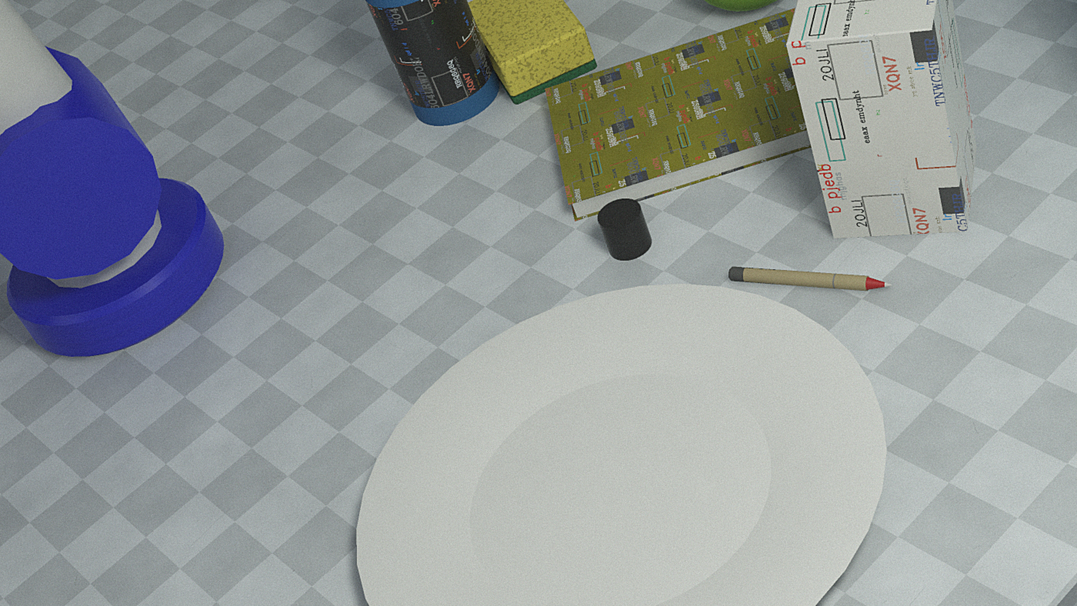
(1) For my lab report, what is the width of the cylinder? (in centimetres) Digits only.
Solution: 2.4
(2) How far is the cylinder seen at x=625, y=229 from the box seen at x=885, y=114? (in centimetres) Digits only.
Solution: 16.2
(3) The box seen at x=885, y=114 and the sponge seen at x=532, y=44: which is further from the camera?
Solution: sponge
